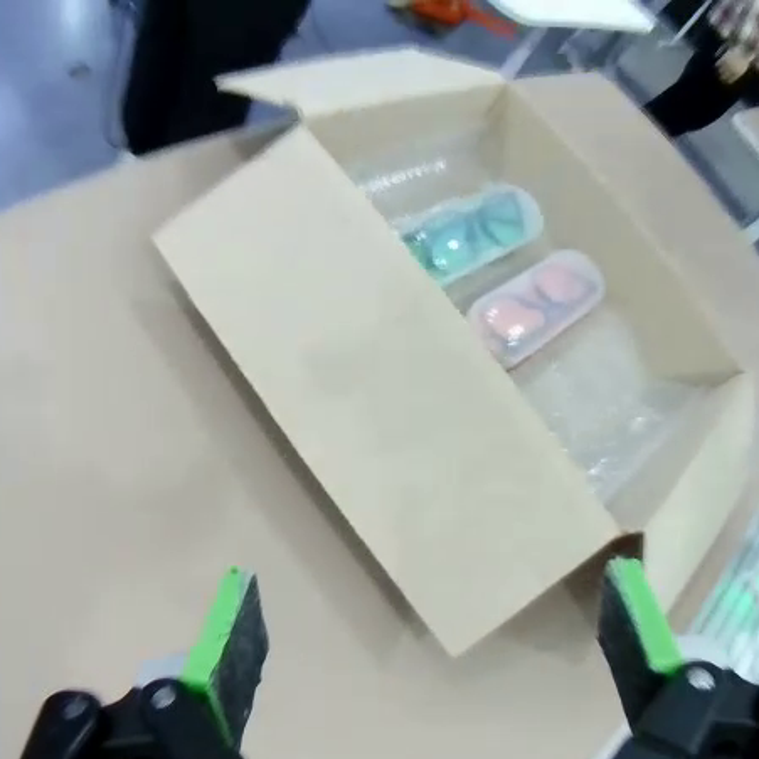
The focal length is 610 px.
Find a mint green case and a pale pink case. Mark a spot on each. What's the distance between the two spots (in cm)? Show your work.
Mint green case: pixel (473, 231), depth ≈ 50.5 cm
Pale pink case: pixel (541, 305), depth ≈ 52.1 cm
Gap across the image ≈ 8.6 cm
Depth gap = 52.1 − 50.5 = 1.6 cm
Total distance = √(gap across the image² + depth gap²) = √(8.6² + 1.6²) = 8.7 cm
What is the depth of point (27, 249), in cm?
36.5
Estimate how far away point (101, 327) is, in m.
0.37
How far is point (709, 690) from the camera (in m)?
0.09
